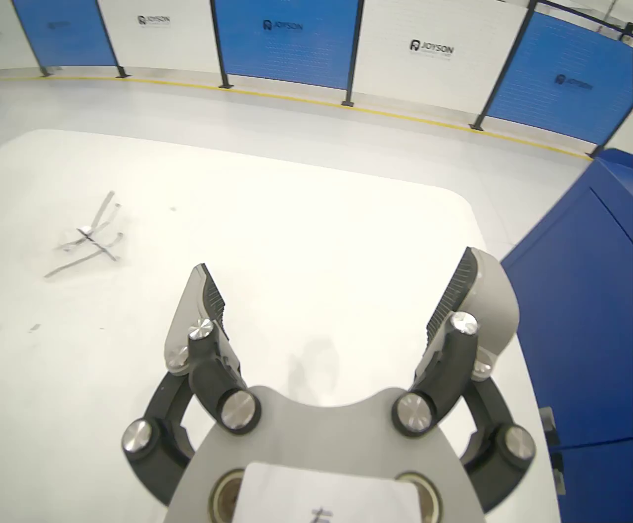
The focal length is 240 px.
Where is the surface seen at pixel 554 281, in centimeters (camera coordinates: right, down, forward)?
(27.5, 3.7, 27.7)

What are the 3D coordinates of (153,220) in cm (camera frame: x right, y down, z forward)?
(-25.9, -4.4, 34.0)

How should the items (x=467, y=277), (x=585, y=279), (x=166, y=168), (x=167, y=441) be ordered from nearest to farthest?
(x=167, y=441)
(x=467, y=277)
(x=585, y=279)
(x=166, y=168)

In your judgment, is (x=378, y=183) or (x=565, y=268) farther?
(x=378, y=183)

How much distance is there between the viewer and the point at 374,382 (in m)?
0.23

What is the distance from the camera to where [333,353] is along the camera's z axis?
240 mm

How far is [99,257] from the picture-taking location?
28.2 centimetres

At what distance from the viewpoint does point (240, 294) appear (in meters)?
0.27

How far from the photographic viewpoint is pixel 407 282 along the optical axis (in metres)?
0.32

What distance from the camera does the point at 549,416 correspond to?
0.747 feet

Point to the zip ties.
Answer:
(90, 239)

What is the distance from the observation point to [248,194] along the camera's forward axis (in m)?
0.41

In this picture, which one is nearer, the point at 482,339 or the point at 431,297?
the point at 482,339

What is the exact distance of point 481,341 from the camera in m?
0.08

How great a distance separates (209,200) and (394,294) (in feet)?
1.07

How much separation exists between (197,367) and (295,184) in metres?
0.41

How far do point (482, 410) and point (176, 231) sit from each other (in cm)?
37.8

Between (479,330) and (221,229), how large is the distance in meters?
0.34
